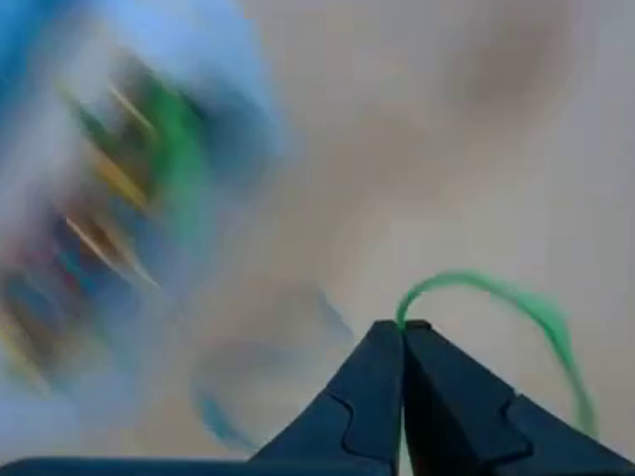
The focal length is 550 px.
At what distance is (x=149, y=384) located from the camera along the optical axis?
0.852ft

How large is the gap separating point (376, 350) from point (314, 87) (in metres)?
0.213

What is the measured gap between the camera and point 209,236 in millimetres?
272

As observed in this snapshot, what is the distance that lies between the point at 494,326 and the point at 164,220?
16.6 centimetres

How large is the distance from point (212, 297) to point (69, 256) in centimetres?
8.7

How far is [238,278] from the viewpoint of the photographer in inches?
10.32

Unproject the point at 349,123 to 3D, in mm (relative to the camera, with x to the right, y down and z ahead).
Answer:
(15, -55, 269)

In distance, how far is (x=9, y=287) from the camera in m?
0.295

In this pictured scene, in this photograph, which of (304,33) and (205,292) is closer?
(205,292)

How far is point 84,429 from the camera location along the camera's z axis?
26.3 cm

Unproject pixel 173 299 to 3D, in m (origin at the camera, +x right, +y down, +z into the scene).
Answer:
(-0.070, 0.030, 0.268)

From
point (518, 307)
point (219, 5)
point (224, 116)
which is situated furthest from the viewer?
point (219, 5)

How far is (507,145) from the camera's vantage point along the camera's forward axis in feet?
0.802

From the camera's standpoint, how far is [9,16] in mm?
348

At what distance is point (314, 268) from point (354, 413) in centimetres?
18.6

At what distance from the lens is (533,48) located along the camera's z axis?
25.4 centimetres

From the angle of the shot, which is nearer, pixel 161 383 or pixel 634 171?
pixel 634 171
